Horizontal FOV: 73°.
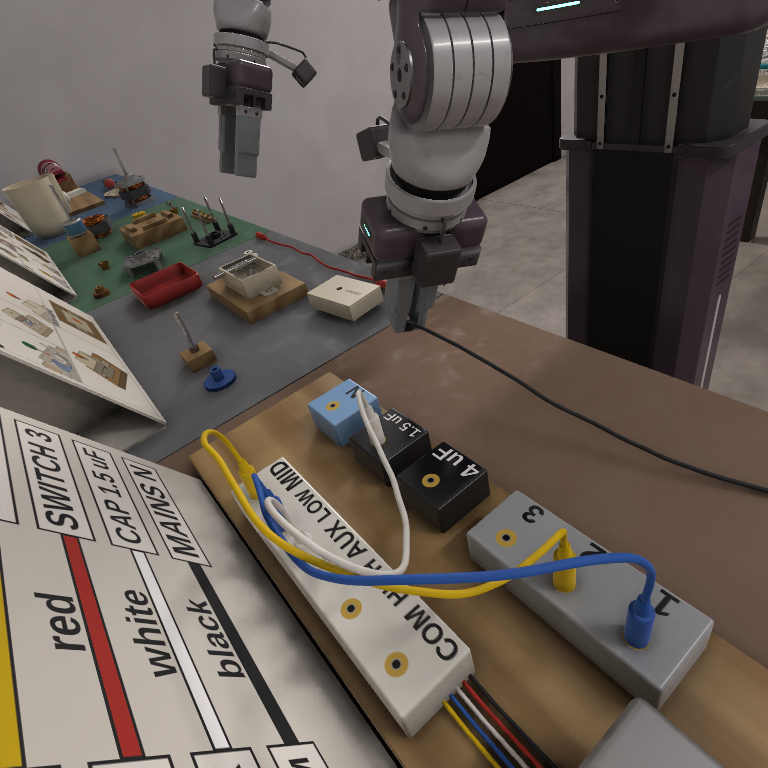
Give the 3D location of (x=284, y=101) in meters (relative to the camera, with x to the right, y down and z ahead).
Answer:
(-0.452, -1.282, 2.331)

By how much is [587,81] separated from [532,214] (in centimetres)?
232.3

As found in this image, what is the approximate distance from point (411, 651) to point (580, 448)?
0.745 feet

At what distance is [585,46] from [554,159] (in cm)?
347.8

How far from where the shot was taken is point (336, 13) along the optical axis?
7.623 feet

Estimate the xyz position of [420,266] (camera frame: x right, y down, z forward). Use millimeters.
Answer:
(29, -93, 406)

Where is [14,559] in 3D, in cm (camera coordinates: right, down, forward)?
(-16.8, 8.0, 23.4)

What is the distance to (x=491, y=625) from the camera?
311mm

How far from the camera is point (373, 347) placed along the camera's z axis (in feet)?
2.024

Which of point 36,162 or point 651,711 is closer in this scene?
point 651,711

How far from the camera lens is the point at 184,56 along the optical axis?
6.676 ft

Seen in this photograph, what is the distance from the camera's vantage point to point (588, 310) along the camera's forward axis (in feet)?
2.947

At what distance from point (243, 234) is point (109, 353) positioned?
0.465 metres

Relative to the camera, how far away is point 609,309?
863 millimetres

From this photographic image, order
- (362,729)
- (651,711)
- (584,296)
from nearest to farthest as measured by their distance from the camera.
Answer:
(651,711), (362,729), (584,296)

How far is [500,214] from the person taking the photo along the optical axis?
2992 mm

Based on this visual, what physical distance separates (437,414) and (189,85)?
2181 millimetres

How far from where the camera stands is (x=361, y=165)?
2.688 meters

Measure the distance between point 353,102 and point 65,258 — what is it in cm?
181.6

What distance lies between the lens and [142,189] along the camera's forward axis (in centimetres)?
146.8

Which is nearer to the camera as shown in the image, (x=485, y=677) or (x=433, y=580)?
(x=433, y=580)

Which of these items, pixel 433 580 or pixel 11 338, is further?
pixel 11 338

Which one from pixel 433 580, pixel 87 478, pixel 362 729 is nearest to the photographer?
pixel 433 580
